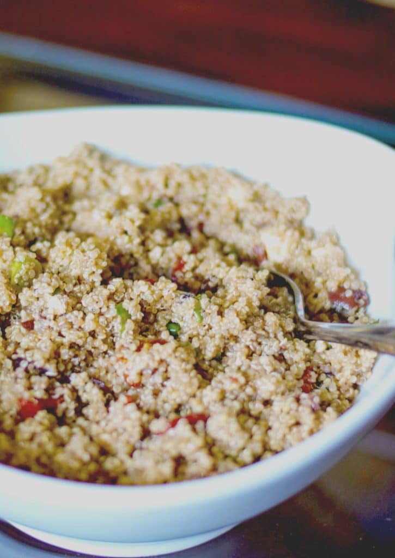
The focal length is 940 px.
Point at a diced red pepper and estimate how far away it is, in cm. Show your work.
Position in the image: (189, 419)
Edges: (160, 432), (206, 415)
Size in pixels = sqrt((206 - 160)^2 + (432 - 415)^2) = 49 px
True size: about 1.6 cm
Depth = focal length * true size / size in pixels = 940 * 1.6 / 49 = 30.7 cm
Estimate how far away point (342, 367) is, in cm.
33.1
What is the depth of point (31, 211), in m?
0.38
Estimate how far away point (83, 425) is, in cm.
30.8
